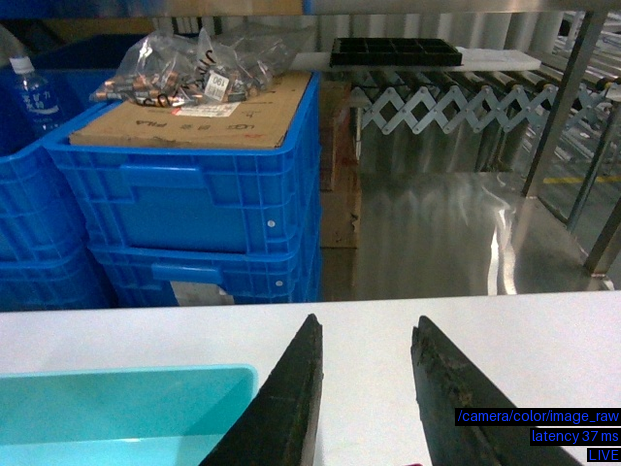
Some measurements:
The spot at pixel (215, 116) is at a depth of 617 mm.
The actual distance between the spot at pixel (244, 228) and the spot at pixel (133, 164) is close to 159 mm.
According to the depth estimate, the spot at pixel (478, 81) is 1368 mm from the camera.
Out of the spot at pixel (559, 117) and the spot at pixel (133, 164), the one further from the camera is the spot at pixel (559, 117).
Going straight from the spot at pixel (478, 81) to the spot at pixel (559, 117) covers 347 mm.
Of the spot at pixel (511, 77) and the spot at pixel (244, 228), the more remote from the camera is the spot at pixel (511, 77).
